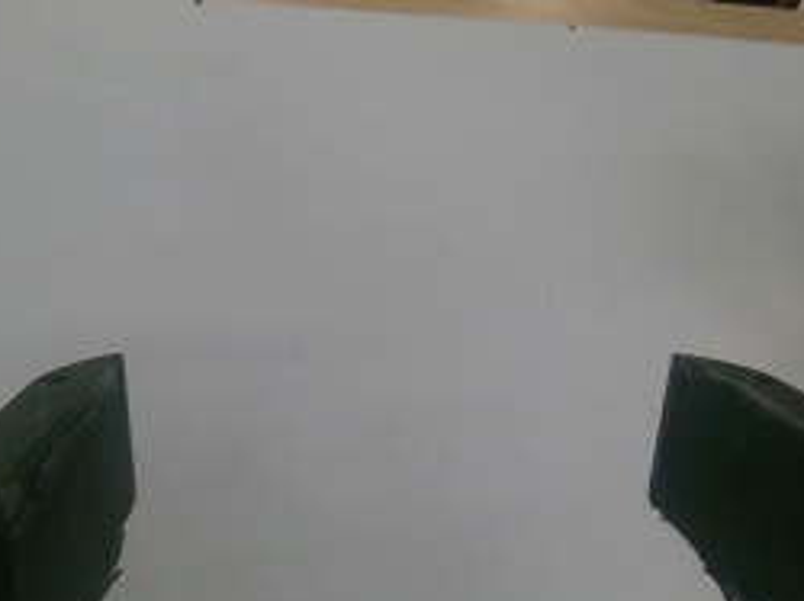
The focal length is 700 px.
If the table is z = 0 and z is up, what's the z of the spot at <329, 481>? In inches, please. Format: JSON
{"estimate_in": 0.0}
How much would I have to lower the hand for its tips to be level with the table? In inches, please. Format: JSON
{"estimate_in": 2.1}
